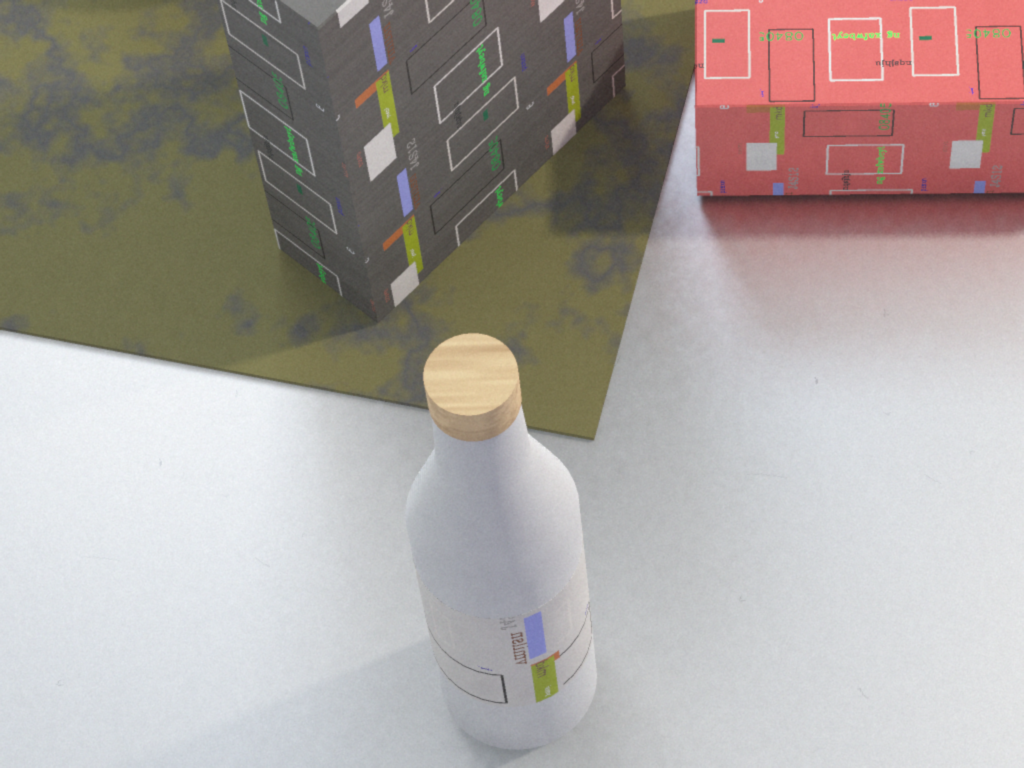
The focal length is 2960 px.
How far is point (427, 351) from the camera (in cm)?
120.7
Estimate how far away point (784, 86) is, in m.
1.182
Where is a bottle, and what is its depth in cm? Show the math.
Location: (499, 556)
Opposite edges: (411, 550), (581, 532)
Size in pixels = √((581 - 411)² + (550 - 532)²) = 171 px
True size ≈ 5.8 cm
Distance from the camera = focal length · true size / size in pixels = 2960 · 5.8 / 171 = 100.4 cm
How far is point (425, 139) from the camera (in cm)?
115.3
